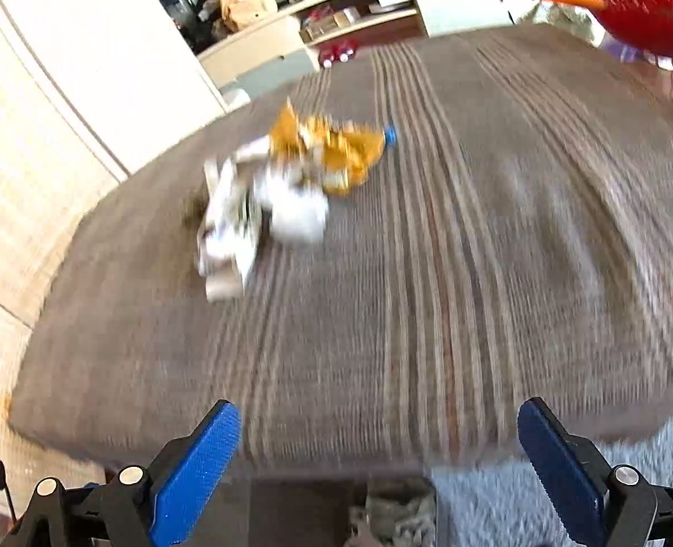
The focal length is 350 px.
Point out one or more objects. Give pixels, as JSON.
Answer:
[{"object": "white wall", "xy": [10, 162]}]

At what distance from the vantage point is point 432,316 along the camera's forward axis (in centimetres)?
16.5

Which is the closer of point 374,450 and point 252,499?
point 374,450

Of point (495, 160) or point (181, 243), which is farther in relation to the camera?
point (181, 243)

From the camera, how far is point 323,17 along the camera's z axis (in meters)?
1.233

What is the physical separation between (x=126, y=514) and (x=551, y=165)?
26.3cm

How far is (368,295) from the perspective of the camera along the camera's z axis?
18.9 cm

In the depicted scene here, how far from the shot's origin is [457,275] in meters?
0.173

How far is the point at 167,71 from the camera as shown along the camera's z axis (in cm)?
85.4

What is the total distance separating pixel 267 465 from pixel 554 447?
14.4 centimetres

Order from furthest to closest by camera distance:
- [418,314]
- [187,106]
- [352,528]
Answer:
1. [187,106]
2. [352,528]
3. [418,314]

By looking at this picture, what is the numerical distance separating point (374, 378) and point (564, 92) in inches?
11.69

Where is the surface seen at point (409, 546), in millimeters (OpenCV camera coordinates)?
(88, 364, 353)

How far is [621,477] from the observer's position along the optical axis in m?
0.047

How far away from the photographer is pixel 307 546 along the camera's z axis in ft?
1.425

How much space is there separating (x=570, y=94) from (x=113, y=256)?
21.89 inches

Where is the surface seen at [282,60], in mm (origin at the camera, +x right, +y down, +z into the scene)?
(-261, -943, 1325)

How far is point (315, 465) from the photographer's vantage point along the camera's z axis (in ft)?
0.497
